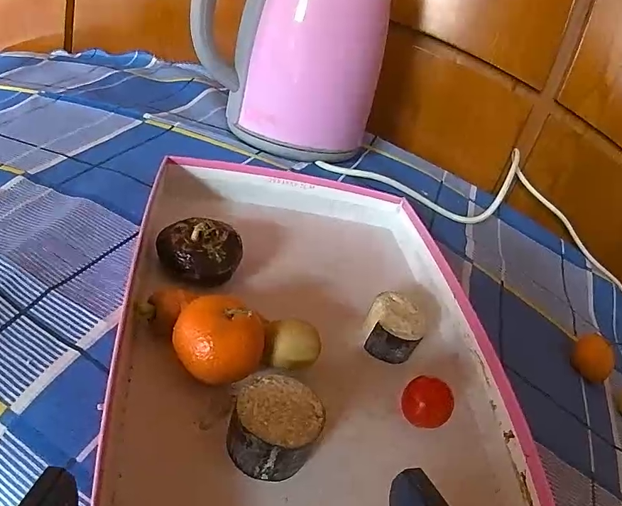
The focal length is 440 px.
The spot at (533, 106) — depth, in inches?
Estimated at 19.0 inches.
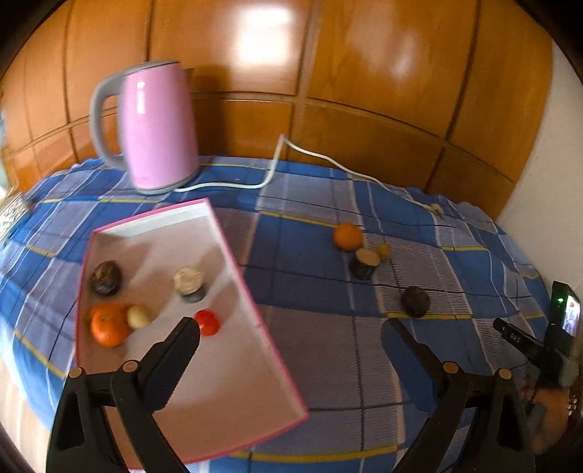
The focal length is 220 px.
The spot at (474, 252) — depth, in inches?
Estimated at 13.2 inches.
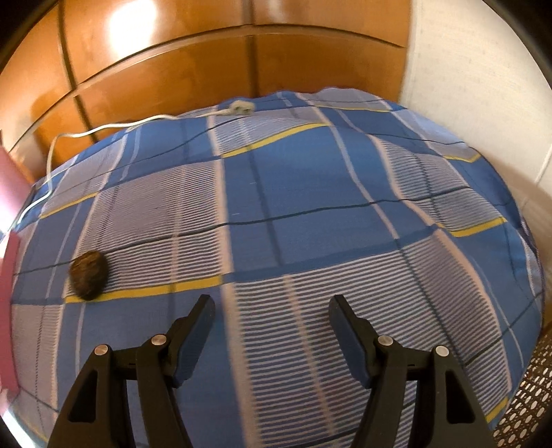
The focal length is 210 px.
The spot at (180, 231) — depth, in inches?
Estimated at 6.3 inches.
